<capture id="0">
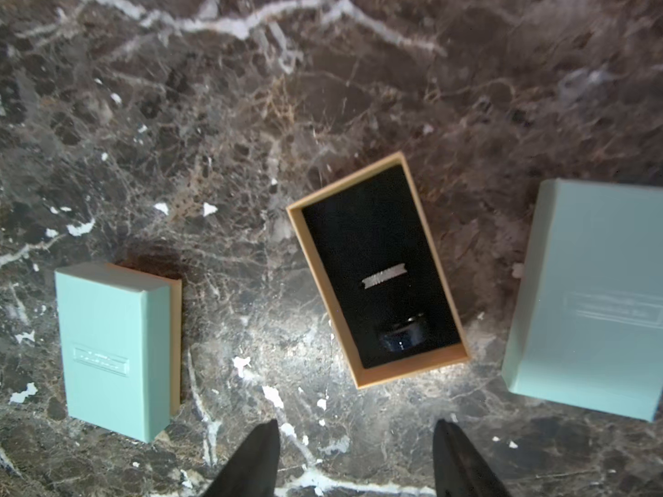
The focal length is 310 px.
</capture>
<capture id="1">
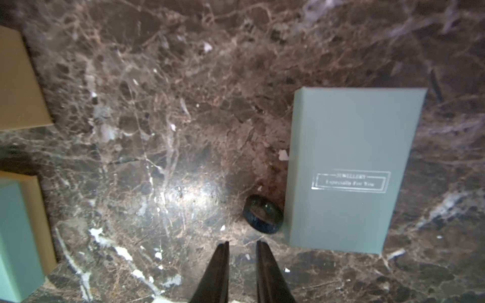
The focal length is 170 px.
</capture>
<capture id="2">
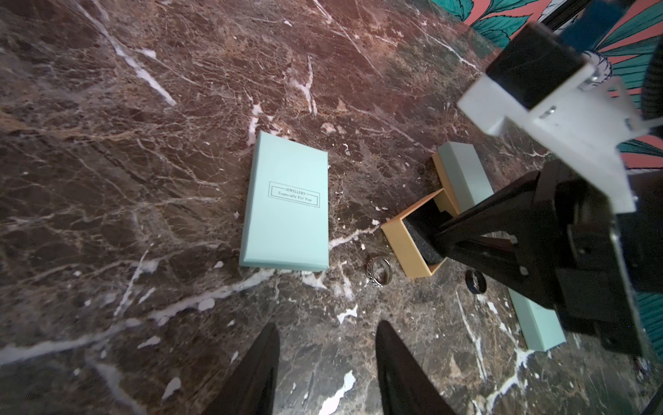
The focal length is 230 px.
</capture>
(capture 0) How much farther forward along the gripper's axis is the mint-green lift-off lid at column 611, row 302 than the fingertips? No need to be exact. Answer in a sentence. Measured along the approach axis, the fingertips are short of the mint-green lift-off lid at column 611, row 302 by 32 millimetres.
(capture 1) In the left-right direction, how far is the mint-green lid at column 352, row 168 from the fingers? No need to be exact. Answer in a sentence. Laterally, the mint-green lid at column 352, row 168 lies away from the gripper tips by 53 millimetres to the right.
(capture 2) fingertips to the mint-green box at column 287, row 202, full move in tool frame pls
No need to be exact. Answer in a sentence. The three-part move needed to put the fingertips on the mint-green box at column 287, row 202 is 24 millimetres to the left, 22 millimetres up and 67 millimetres forward.
